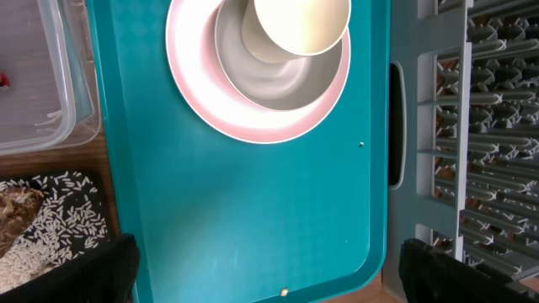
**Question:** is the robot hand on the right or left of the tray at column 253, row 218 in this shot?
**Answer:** right

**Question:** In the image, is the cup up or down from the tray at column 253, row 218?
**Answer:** up

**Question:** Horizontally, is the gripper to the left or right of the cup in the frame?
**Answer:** left

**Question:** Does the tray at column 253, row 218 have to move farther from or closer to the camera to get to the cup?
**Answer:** closer

